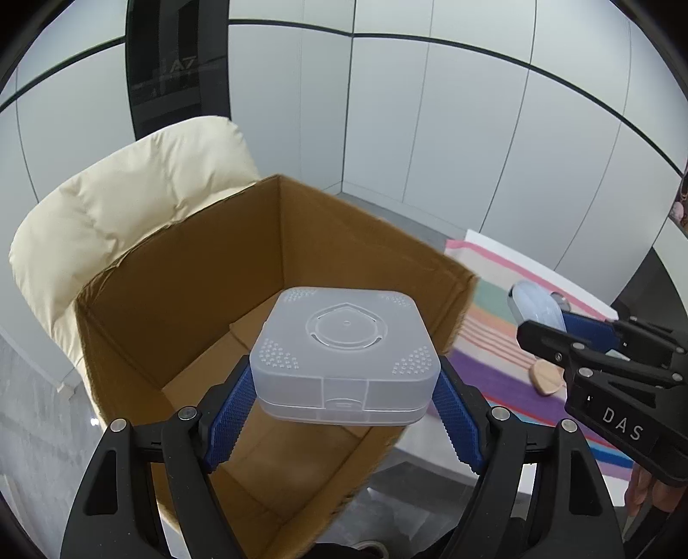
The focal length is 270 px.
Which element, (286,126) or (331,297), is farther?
(286,126)

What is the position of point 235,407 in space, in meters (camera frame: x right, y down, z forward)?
(-0.038, 0.041, 0.082)

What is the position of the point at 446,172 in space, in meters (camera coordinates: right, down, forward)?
(0.526, -0.598, 1.165)

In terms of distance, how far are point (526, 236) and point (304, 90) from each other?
128.9 centimetres

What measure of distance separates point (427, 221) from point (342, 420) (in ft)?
4.80

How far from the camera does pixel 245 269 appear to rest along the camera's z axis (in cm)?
36.5

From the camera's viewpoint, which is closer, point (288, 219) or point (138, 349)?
point (138, 349)

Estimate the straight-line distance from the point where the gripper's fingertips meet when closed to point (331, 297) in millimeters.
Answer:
33

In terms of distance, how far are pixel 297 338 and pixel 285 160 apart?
4.044 feet

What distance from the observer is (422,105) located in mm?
1013

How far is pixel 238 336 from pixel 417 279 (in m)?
0.28

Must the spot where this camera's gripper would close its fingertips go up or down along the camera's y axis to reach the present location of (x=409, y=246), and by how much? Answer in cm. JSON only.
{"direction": "up", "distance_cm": 8.0}

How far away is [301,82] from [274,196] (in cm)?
100.1

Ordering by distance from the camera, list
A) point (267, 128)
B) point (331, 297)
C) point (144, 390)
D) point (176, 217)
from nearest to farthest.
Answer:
point (331, 297) < point (144, 390) < point (176, 217) < point (267, 128)

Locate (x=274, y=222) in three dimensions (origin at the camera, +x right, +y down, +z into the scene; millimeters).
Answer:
(-98, -98, 361)

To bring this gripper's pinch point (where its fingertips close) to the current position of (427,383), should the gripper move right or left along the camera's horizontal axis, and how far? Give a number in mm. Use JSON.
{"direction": "right", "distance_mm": 33}

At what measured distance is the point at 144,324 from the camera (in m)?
0.25

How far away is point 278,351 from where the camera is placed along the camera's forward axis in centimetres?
10.4

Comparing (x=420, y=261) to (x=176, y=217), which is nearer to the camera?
(x=420, y=261)

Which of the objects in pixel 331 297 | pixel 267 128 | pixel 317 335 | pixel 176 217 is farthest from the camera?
pixel 267 128

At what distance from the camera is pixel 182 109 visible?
177.5 centimetres

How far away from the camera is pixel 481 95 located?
0.81 metres

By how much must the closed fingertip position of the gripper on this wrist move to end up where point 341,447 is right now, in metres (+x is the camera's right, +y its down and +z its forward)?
(-0.001, 0.165, 0.165)

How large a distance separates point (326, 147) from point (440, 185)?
0.65m

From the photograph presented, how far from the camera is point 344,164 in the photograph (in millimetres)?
1509

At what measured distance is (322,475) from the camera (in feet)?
0.88

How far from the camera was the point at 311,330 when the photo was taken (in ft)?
0.38
